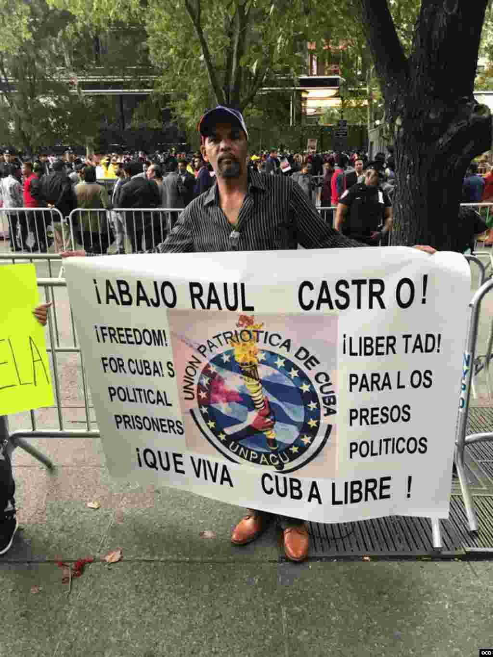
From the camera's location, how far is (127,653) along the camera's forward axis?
2582mm

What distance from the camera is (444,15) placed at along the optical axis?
3.45 meters

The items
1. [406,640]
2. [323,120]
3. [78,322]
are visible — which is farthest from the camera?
[323,120]

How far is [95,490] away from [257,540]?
1180 millimetres

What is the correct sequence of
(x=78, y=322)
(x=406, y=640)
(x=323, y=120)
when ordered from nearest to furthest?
(x=406, y=640), (x=78, y=322), (x=323, y=120)

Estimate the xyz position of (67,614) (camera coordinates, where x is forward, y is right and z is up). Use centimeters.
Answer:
(280, -85, -136)

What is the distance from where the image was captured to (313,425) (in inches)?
112

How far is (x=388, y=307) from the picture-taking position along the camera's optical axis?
2.62 metres

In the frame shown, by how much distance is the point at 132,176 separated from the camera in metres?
10.9

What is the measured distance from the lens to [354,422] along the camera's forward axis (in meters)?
2.80

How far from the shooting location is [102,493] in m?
3.80

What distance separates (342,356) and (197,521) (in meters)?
1.46

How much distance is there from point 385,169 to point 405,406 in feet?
44.1

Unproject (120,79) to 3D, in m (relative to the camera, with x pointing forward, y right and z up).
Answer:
(51.00, -10.86, 21.47)

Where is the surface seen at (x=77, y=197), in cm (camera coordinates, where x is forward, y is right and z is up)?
(1070, -306, 237)

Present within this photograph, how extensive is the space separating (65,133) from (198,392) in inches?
1580

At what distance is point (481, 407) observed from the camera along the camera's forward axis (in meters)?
4.85

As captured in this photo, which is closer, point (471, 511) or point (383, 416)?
point (383, 416)

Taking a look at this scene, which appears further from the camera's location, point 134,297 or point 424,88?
point 424,88

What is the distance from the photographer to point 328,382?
2.76 m

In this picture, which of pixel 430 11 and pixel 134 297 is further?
pixel 430 11

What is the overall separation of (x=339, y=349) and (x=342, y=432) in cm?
42

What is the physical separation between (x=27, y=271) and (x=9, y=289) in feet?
0.47
